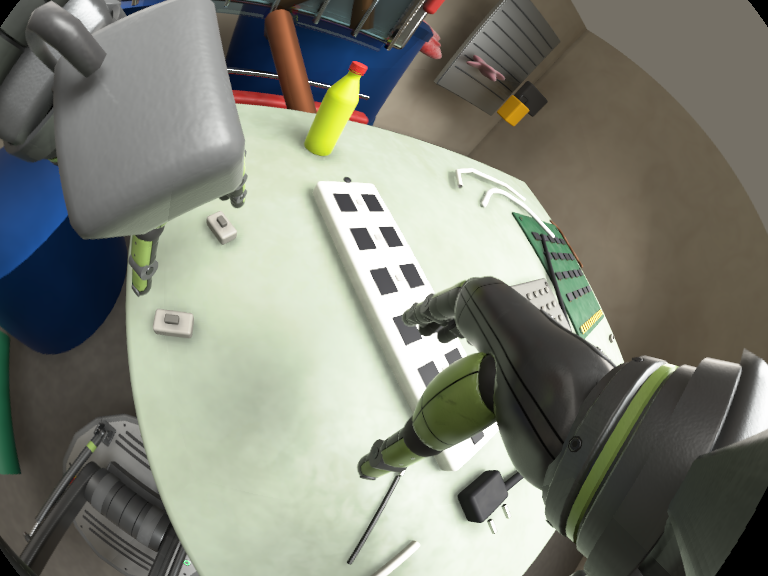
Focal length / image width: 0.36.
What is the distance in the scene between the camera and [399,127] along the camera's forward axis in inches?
102.67

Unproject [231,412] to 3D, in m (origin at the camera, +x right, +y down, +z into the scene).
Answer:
(-0.170, 0.139, 0.260)

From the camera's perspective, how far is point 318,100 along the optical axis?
93.6cm

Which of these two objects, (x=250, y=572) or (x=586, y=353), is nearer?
(x=586, y=353)

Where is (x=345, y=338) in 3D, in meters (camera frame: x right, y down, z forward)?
(-0.054, 0.070, 0.383)

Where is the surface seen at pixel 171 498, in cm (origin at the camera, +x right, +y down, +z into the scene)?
(-22.2, 22.0, 17.2)

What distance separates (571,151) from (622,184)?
67.1cm

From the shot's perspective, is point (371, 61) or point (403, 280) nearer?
point (403, 280)

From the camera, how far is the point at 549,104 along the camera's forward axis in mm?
2333

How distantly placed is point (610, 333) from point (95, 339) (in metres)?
2.273

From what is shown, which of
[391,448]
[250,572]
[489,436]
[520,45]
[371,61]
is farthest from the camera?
[520,45]

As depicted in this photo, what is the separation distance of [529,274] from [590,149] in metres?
2.571

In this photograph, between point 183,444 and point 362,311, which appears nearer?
point 183,444

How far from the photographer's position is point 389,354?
0.385 m

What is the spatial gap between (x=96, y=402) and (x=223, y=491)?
930 mm

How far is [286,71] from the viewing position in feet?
1.834

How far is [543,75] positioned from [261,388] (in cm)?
387.8

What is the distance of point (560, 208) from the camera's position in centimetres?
253.9

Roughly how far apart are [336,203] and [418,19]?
33.10 inches

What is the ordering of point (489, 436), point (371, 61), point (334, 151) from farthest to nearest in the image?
point (371, 61)
point (334, 151)
point (489, 436)

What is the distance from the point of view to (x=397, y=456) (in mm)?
117

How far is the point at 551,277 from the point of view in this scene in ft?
2.803

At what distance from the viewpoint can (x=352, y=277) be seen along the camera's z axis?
0.424 metres
